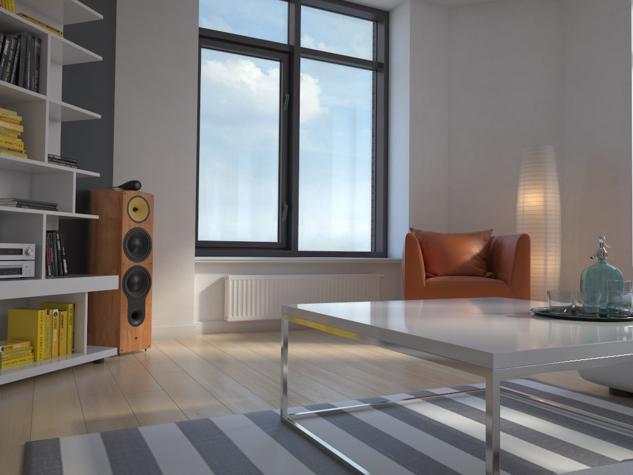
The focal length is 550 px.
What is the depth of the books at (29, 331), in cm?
282.7
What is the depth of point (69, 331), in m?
3.039
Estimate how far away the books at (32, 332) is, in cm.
285.7
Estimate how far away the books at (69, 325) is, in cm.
302.4
